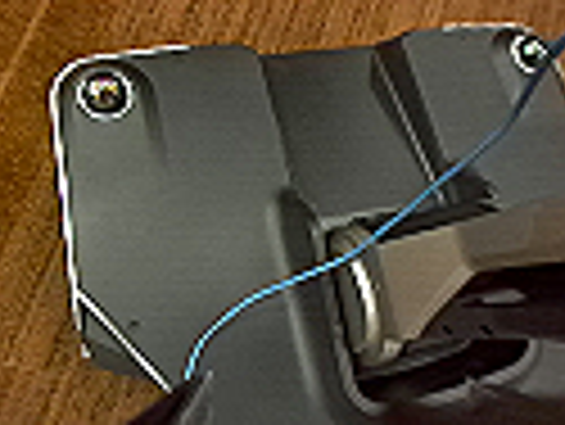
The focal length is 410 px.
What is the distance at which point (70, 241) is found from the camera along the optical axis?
1.237ft

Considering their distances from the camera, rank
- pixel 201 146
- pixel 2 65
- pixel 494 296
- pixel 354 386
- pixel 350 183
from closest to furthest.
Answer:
pixel 494 296 < pixel 354 386 < pixel 201 146 < pixel 350 183 < pixel 2 65

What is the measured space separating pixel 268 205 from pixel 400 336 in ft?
0.579

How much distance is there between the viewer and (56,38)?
26.81 inches

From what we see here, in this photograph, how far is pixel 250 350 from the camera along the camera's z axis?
0.368 metres

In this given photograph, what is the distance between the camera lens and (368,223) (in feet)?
1.251

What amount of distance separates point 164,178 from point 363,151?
240 mm

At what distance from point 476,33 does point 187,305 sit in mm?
502

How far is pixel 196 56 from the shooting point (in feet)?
1.472

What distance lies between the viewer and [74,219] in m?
0.382

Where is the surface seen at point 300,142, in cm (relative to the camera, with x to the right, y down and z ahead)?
(2.1, -8.3, 48.5)

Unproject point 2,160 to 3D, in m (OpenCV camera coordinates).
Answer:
(-0.444, -0.083, 0.633)

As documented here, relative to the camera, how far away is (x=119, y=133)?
40.8cm

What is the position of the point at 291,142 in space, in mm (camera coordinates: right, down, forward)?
(10, -82, 483)

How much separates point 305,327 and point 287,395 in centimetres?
6.1

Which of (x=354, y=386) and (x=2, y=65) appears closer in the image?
(x=354, y=386)

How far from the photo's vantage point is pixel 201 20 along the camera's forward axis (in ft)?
2.452

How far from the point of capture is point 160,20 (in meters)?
0.727

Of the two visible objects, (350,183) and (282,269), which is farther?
(350,183)

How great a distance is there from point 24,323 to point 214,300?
16.14 inches

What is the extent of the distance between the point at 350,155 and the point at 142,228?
10.01 inches

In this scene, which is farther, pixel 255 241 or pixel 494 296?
pixel 255 241

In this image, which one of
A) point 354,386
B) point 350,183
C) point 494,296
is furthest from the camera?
point 350,183
